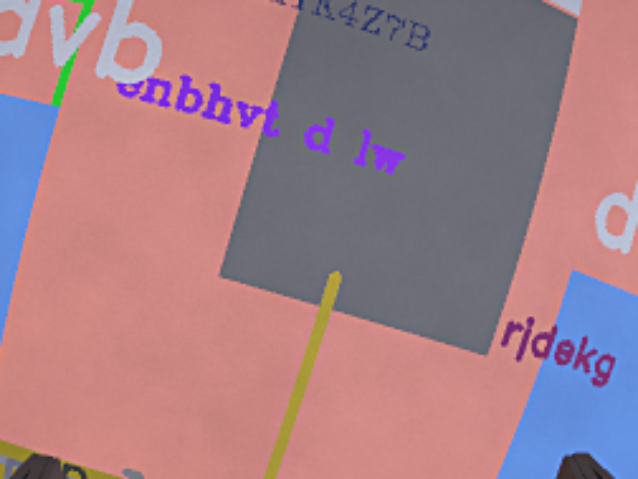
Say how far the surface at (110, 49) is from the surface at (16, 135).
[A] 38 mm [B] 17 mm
[A]
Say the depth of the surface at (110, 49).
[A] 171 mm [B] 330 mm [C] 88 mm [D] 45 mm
[A]
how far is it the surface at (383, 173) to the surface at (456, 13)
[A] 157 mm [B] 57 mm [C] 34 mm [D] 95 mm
[B]
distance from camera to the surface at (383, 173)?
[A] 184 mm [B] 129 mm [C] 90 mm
[A]
